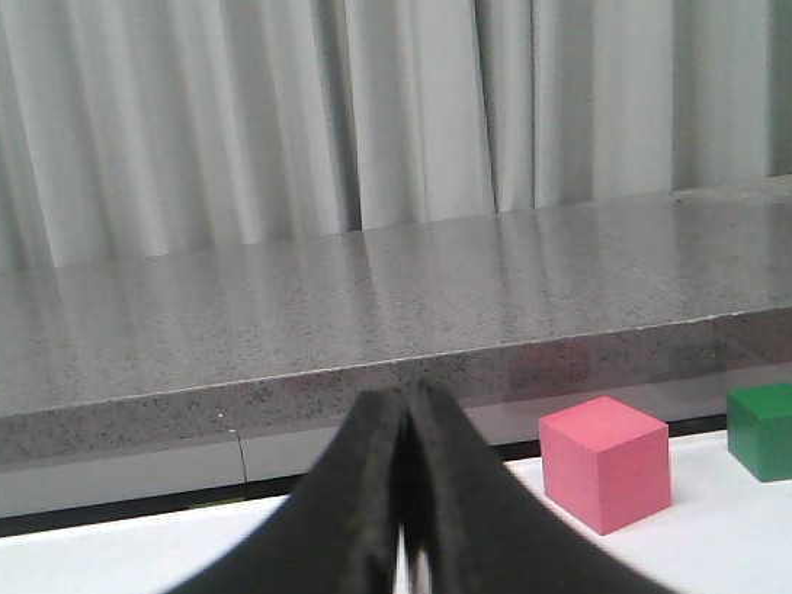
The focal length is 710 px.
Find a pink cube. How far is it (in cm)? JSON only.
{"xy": [606, 450], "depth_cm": 45.3}
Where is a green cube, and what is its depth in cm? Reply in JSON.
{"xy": [776, 424], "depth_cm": 48.9}
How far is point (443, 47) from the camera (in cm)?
112.8
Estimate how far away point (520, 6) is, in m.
1.114
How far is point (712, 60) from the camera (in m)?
1.198
